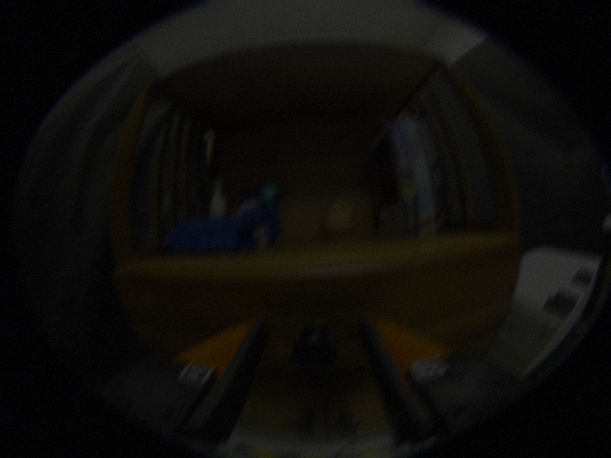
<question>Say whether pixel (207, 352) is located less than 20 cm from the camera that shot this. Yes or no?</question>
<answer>yes</answer>
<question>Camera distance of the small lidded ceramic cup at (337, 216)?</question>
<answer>Depth: 46.7 cm.</answer>
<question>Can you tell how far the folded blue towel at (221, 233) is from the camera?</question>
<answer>I'd say 29.7 cm.</answer>
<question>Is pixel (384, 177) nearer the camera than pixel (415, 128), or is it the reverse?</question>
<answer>That's pixel (415, 128).</answer>
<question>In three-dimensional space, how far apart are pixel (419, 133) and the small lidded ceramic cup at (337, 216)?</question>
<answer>My estimate is 28.0 cm.</answer>
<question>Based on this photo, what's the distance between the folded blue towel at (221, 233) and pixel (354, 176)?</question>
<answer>Roughly 42.1 cm.</answer>
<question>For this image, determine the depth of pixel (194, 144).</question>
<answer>45.7 cm.</answer>
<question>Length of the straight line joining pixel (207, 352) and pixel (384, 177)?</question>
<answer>It comes to 45.5 cm.</answer>
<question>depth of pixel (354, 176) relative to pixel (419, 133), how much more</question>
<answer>I'd say 23.6 cm.</answer>
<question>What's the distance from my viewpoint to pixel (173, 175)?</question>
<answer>I'd say 36.7 cm.</answer>
